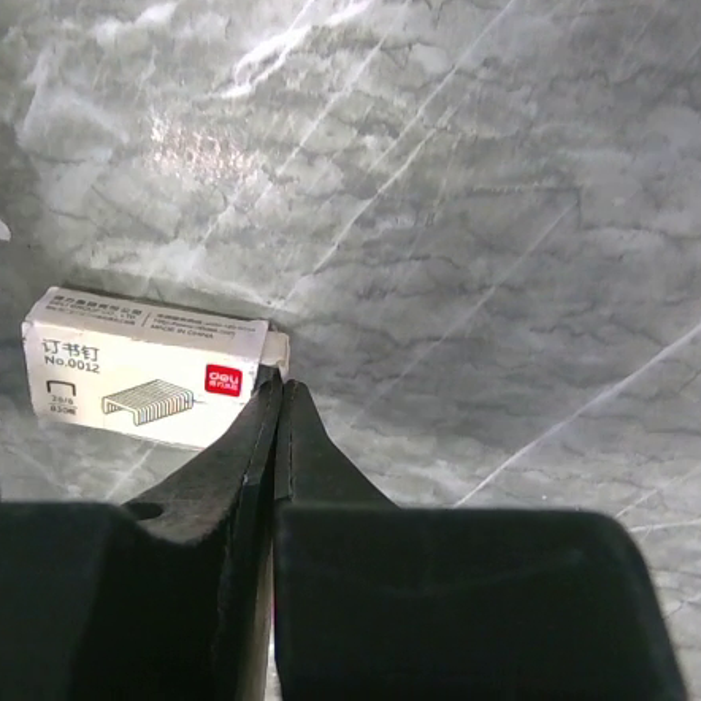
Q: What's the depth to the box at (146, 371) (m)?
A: I'd estimate 0.143 m.
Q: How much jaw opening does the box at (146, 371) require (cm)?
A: Around 3.3 cm, I'd say.
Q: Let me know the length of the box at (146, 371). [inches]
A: 2.1 in or so.
